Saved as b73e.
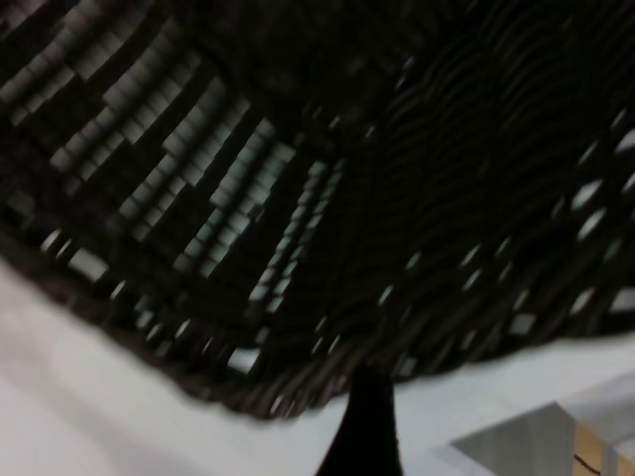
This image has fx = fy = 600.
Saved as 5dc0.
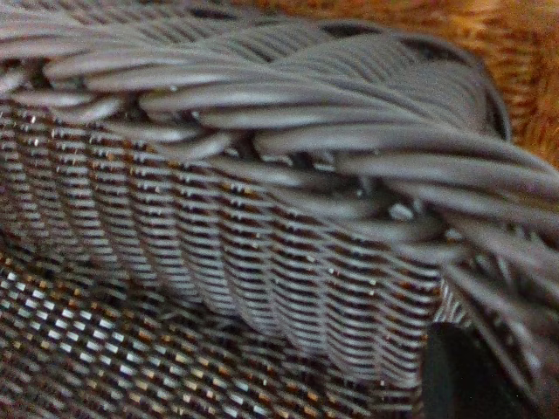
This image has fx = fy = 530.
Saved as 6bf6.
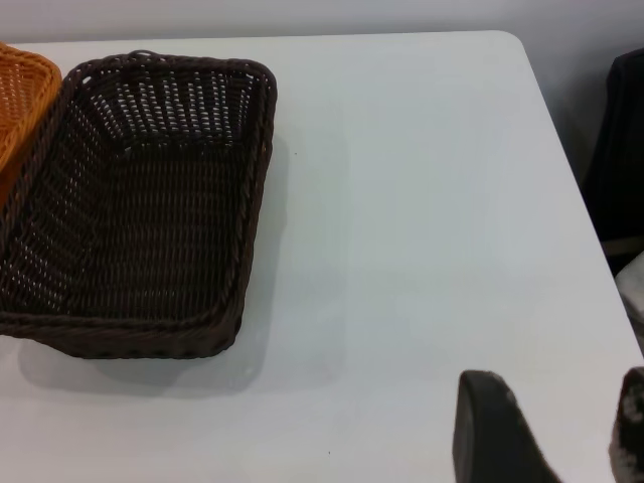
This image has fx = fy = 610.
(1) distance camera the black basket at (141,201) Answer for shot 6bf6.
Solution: About 60.3cm.
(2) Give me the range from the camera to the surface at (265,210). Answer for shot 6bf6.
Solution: Its depth is about 60.0cm.
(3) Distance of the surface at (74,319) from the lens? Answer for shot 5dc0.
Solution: Depth: 27.1cm.
